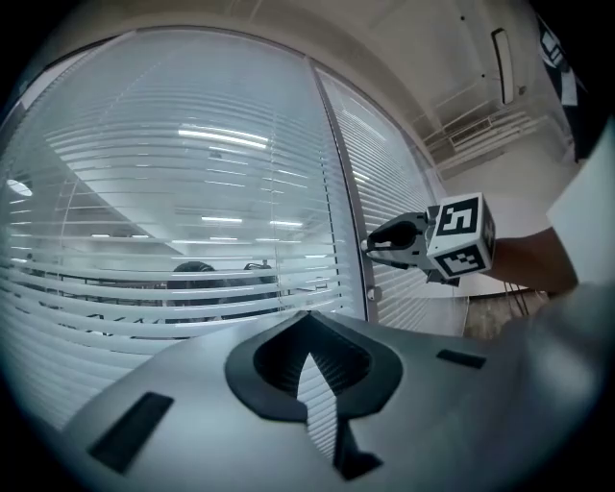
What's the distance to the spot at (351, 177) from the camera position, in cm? Maybe 31.7 centimeters.
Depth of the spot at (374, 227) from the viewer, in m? Looks like 0.325 meters.
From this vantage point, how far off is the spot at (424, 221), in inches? I'd estimate 7.4 inches.
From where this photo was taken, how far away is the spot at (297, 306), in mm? Its depth is about 208 millimeters.
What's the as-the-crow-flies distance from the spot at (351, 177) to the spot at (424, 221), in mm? That's roughly 195 millimeters.
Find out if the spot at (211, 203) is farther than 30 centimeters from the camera No.
